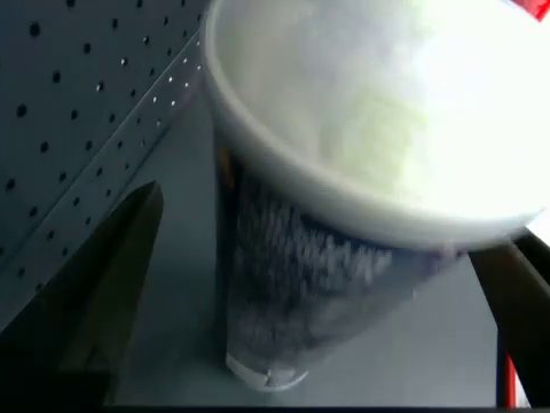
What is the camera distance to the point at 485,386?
9.15 inches

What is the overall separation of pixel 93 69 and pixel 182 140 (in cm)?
12.2

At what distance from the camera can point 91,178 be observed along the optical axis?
0.782 ft

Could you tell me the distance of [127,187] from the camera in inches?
11.49

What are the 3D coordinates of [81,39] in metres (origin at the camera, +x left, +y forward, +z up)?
(0.094, 0.186, 0.082)

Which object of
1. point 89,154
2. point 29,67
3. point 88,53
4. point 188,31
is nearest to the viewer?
point 29,67

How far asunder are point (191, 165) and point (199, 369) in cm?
15.7

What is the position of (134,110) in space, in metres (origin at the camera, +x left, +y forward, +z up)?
(0.095, 0.257, 0.065)

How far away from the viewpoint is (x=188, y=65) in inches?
12.40

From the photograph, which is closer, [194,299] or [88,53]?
[88,53]

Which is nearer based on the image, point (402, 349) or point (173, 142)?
point (402, 349)

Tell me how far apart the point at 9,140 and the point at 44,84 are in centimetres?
3.0

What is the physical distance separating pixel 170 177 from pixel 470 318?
0.244m

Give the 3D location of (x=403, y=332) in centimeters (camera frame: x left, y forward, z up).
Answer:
(-8.6, 24.8, -8.4)

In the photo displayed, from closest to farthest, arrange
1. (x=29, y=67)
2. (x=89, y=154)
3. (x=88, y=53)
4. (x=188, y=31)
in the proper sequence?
(x=29, y=67) → (x=88, y=53) → (x=89, y=154) → (x=188, y=31)

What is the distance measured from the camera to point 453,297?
0.864 feet

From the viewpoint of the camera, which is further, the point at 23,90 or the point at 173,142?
the point at 173,142

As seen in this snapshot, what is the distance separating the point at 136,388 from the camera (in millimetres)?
218

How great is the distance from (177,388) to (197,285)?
0.064m

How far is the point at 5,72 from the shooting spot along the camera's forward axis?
0.153 metres

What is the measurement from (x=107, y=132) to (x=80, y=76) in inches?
1.89

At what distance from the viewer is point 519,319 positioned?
3.55 inches

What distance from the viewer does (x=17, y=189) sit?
0.183m
